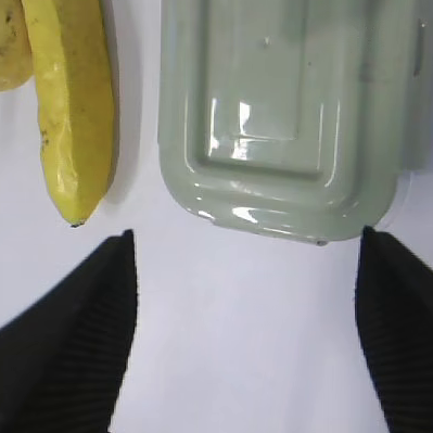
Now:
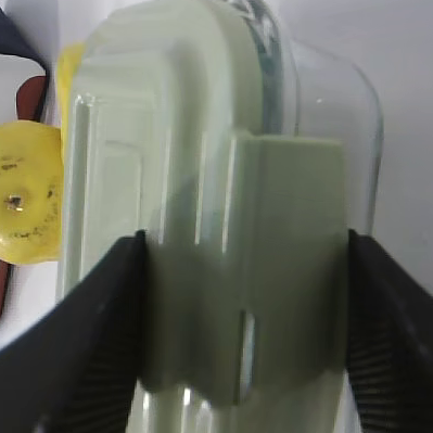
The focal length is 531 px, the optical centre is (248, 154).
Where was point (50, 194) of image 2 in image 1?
[8, 19]
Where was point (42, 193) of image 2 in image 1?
[2, 18]
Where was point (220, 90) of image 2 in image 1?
out of view
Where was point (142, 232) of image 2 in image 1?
moved
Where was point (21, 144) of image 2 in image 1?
out of view
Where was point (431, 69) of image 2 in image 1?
out of view
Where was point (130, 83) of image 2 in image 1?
out of view
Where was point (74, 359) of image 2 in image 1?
on the gripper
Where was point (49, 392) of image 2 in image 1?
on the gripper
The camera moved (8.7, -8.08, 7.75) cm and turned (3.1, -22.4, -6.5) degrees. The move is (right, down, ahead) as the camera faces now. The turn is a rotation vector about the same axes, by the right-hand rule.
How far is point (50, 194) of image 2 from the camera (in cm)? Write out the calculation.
In image 1: (8, 19)
Lens distortion: small
Corrected for the turn = (8, 19) rotated by (-3.1, 22.4, 6.5) degrees = (244, 47)
Disparity in x = 244 - 50 = 194 px
Pixels from centre = 244 - 248 = -4 px
Depth = (focal length * move right - pixels from centre * move ahead) / disparity = (531 * 8.7 - (-4) * 7.75) / 194 = (4619.7 - (-31)) / 194 = 4650.7 / 194 = 24.0 cm
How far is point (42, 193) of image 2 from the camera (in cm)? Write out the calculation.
In image 1: (2, 18)
Lens distortion: small
Corrected for the turn = (2, 18) rotated by (-3.1, 22.4, 6.5) degrees = (240, 46)
Disparity in x = 240 - 42 = 198 px
Pixels from centre = 240 - 248 = -8 px
Depth = (focal length * move right - pixels from centre * move ahead) / disparity = (531 * 8.7 - (-8) * 7.75) / 198 = (4619.7 - (-62)) / 198 = 4681.7 / 198 = 23.6 cm
